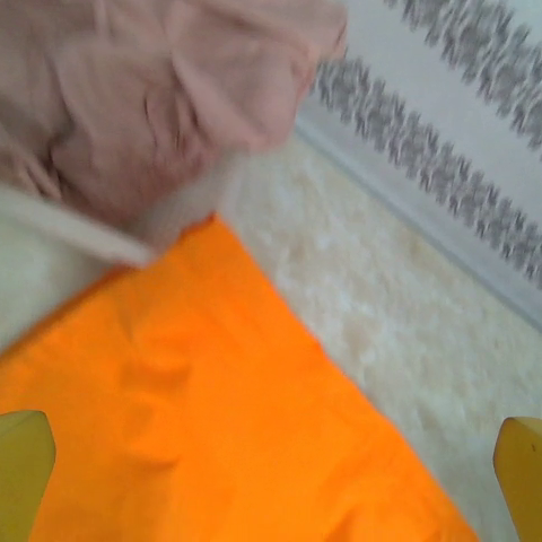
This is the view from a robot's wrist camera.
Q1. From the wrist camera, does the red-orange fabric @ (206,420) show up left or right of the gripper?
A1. left

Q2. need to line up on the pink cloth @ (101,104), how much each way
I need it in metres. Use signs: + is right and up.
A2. (-0.124, 0.043)

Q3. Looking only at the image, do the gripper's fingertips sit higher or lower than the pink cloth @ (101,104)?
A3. lower

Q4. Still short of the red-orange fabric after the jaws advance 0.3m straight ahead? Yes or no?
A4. no

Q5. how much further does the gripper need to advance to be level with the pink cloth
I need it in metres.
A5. 0.267

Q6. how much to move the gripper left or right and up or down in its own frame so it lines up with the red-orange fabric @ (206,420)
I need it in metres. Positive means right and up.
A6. (-0.050, -0.172)

